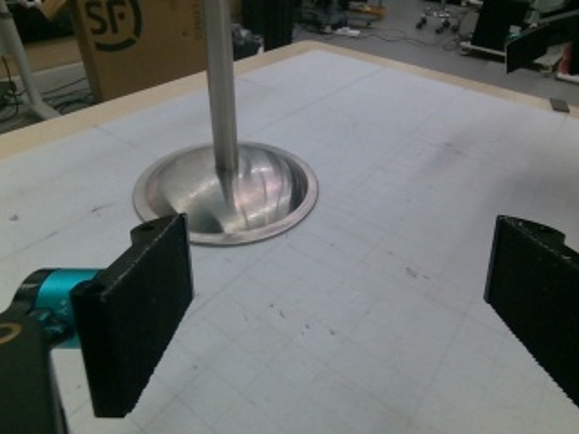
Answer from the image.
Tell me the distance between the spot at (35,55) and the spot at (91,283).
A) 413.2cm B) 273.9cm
B) 273.9cm

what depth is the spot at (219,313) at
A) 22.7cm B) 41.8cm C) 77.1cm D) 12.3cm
A) 22.7cm

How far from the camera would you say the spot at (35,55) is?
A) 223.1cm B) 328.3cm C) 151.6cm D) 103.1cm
A) 223.1cm

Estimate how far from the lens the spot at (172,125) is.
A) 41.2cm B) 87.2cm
A) 41.2cm

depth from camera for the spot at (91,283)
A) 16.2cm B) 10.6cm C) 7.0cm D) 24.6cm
C) 7.0cm

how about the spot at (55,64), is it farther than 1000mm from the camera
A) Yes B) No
A) Yes

